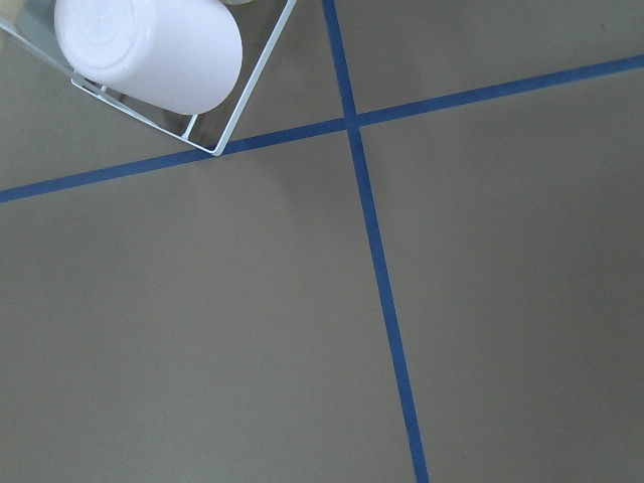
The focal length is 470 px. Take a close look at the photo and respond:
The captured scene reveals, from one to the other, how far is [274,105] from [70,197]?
185 millimetres

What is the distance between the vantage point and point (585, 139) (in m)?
0.36

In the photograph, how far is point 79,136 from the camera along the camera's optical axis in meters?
0.39

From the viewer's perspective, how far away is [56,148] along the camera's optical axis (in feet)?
1.27

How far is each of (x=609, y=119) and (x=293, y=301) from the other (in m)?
0.28

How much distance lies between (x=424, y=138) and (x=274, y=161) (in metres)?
0.12

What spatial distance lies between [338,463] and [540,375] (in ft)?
0.57

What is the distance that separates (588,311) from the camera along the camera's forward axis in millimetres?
364

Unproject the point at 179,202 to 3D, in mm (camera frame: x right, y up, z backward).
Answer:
(-116, 34, -382)

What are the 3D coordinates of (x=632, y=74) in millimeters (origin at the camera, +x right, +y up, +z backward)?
(240, 131, -360)

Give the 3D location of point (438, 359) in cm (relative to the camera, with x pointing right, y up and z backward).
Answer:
(9.2, -9.1, -37.1)

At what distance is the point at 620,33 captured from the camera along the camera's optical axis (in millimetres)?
361

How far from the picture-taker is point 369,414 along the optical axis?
1.227ft

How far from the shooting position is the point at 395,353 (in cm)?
37.3

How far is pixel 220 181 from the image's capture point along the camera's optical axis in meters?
0.38

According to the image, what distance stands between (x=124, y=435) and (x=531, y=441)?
1.078ft

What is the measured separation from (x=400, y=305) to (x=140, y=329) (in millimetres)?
213

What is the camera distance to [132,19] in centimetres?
21.9
